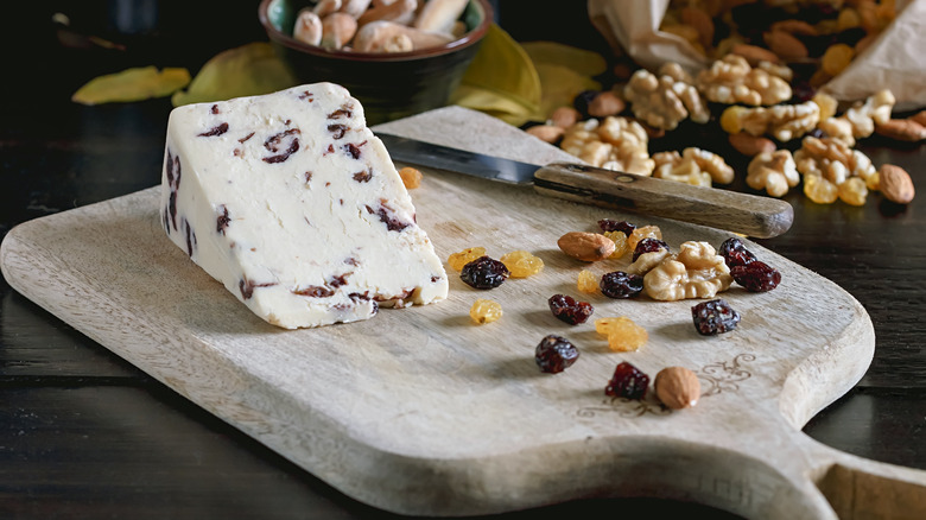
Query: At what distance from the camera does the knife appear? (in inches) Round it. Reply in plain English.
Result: Around 25 inches.
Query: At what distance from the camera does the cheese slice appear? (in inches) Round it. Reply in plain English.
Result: Around 22 inches.
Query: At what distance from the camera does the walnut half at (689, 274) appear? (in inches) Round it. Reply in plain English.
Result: Around 23 inches.
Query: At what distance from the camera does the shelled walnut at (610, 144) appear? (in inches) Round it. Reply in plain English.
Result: Around 29 inches.
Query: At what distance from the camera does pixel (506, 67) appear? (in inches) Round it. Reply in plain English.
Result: Around 31 inches.
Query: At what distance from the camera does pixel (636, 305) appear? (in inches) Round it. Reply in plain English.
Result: Around 22 inches.
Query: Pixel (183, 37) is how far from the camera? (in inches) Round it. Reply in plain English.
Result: Depth: 33 inches.
